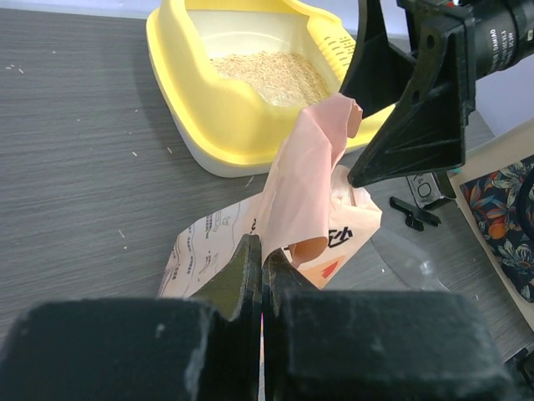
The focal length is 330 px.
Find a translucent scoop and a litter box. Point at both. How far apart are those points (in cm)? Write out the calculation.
Translucent scoop: at (410, 262), depth ≈ 49.2 cm
Litter box: at (232, 129), depth ≈ 35.8 cm
Difference across the image ≈ 30.7 cm
Depth difference = 49.2 - 35.8 = 13.4 cm
Straight-line distance = √(difference across the image² + depth difference²) = √(30.7² + 13.4²) = 33.5 cm
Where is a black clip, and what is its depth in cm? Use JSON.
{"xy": [418, 216], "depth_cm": 55.3}
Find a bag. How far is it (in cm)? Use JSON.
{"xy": [494, 183], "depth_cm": 55.7}
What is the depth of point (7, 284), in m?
0.320
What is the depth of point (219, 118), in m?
0.355
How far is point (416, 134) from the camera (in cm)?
22.6
